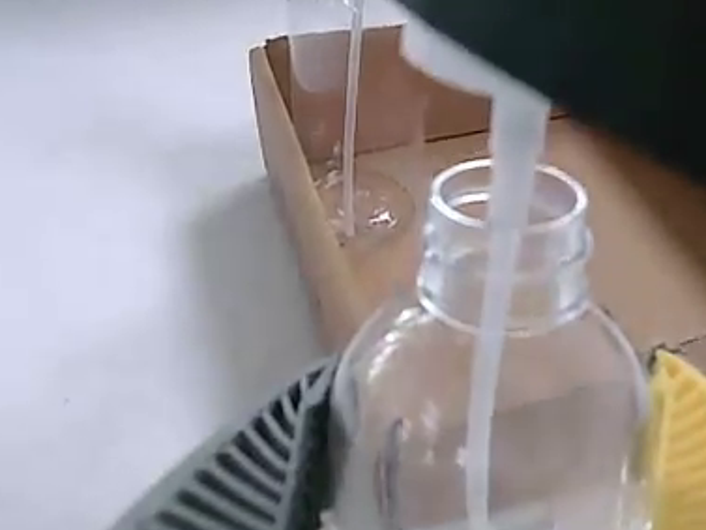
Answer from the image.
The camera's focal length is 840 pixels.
- Camera distance of the upright open bottle at pixel (401, 405)? Give it in m. Answer in JSON.
- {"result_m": 0.097}
- Camera distance of the surface at (32, 113)? Give it in m. Answer in JSON.
- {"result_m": 0.371}
- Camera distance of the surface at (652, 175)? Give it in m. Answer in JSON.
- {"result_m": 0.321}
